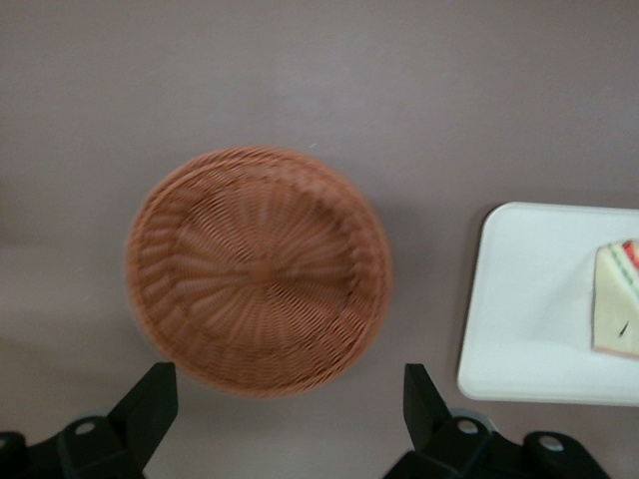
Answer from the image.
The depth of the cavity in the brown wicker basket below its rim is 48 mm.
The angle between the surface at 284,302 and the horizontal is 1°.
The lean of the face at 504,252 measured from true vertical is 89°.
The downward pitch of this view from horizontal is 76°.
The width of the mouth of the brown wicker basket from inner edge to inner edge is 273 mm.
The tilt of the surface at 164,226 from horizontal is 58°.
